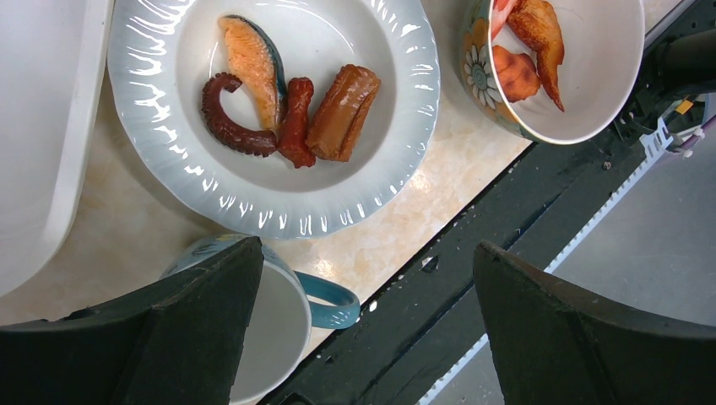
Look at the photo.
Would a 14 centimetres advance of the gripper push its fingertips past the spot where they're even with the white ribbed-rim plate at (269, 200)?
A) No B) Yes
B
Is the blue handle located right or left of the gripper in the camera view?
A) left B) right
A
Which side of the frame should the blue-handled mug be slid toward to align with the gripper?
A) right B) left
A
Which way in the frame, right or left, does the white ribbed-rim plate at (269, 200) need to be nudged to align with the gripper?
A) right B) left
A
